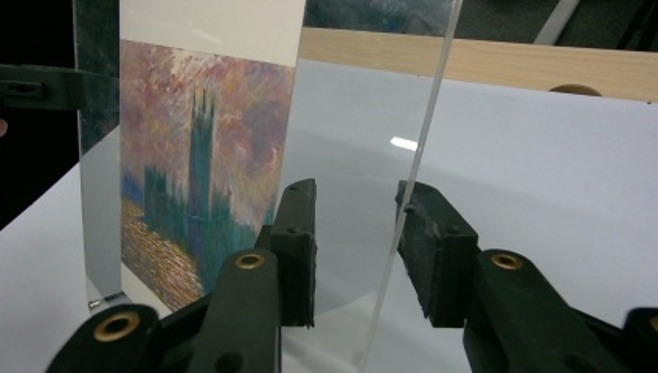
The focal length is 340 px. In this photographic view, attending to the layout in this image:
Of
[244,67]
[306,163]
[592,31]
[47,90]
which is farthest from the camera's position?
[592,31]

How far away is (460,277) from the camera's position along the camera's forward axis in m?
0.08

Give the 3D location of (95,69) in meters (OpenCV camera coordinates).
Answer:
(-0.139, -0.070, 0.200)

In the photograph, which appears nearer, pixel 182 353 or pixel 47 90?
pixel 182 353

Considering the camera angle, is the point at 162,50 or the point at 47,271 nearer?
the point at 162,50

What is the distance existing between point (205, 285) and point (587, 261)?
0.24m

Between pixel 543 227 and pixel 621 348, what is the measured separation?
0.21 meters

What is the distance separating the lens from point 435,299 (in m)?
0.08

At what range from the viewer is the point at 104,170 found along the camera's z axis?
216mm

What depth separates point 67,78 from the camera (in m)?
0.20

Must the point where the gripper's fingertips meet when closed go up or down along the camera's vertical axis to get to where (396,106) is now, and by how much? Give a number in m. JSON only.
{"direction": "up", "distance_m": 0.026}

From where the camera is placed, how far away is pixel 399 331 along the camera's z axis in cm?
23.2

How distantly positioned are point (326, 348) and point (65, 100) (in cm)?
21.5

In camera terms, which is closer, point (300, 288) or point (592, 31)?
point (300, 288)

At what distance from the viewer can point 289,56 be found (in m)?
0.10

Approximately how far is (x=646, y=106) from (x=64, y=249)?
1.940 feet

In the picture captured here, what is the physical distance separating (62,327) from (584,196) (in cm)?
46.8

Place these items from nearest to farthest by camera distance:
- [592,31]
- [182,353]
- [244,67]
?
[182,353]
[244,67]
[592,31]

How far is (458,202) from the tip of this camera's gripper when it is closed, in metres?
0.19

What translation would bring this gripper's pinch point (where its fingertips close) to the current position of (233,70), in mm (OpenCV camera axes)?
(-45, -51, 17)

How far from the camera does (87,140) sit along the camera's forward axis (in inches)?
8.51

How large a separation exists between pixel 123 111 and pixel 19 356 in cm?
29.2

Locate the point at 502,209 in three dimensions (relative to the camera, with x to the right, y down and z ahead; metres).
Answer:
(0.135, 0.018, 0.262)

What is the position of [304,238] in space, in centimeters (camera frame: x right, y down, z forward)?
(-0.5, 1.1, 7.4)

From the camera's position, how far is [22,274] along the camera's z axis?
0.38 m

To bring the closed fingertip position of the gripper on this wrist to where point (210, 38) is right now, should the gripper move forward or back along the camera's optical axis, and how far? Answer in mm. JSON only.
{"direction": "forward", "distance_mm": 26}

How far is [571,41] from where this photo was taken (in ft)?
3.98
